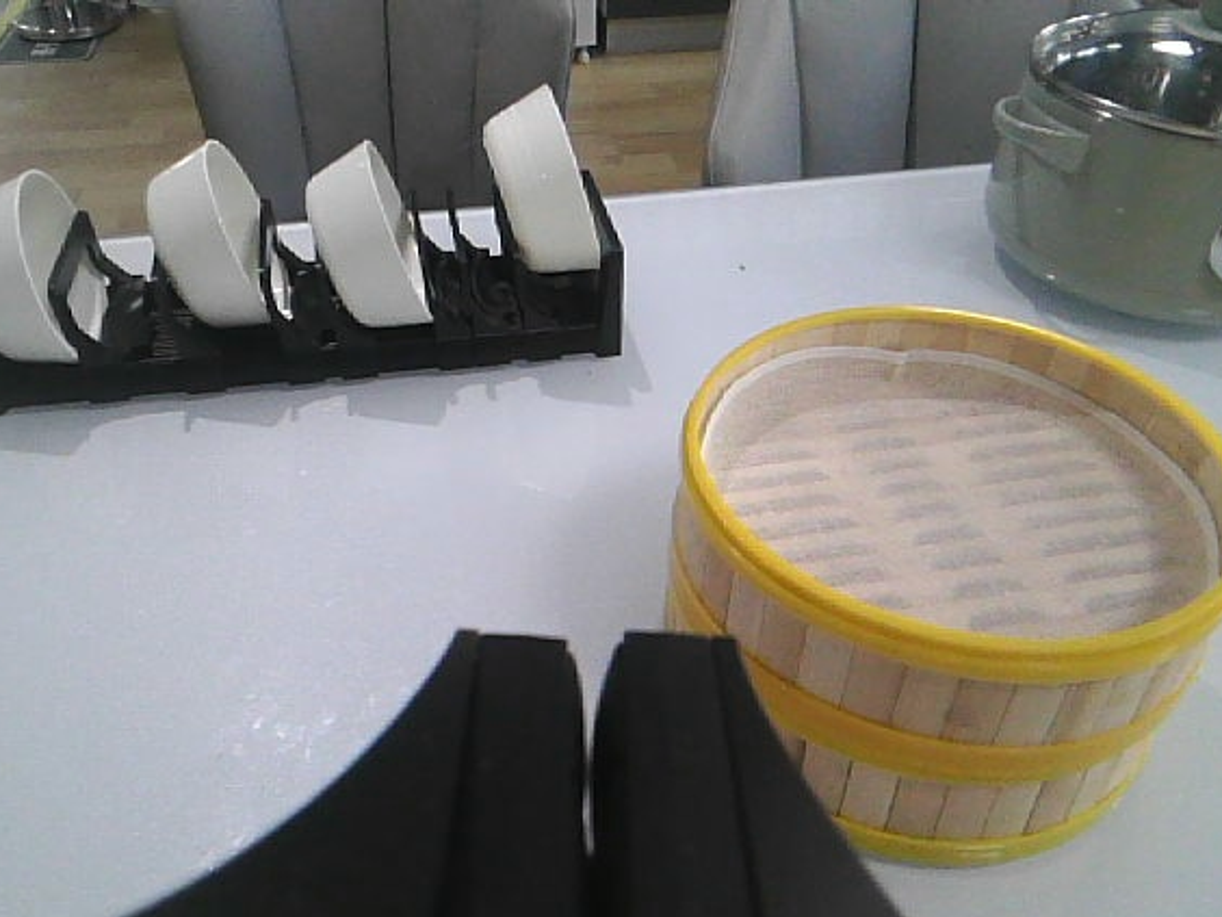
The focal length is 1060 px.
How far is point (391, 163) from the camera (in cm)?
150.0
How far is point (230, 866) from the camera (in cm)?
7.3
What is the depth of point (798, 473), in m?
0.472
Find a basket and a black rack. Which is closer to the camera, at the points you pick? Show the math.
Basket: pixel (967, 540), depth ≈ 43.9 cm
Black rack: pixel (499, 313), depth ≈ 71.1 cm
Compare the depths: 43.9 < 71.1
Answer: basket
